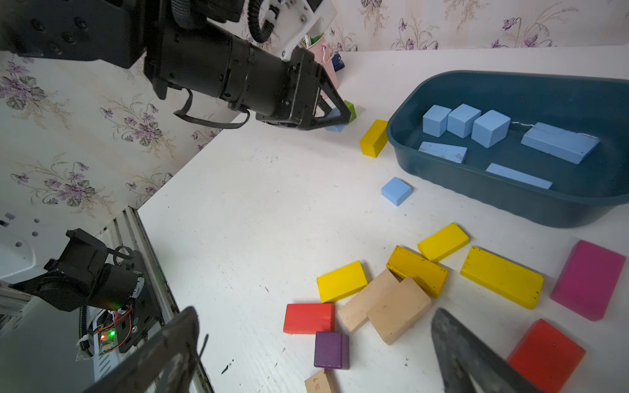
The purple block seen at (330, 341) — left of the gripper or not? no
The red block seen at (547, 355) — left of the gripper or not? no
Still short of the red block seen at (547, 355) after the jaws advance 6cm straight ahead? no
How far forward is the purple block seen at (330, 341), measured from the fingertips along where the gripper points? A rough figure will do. 8cm
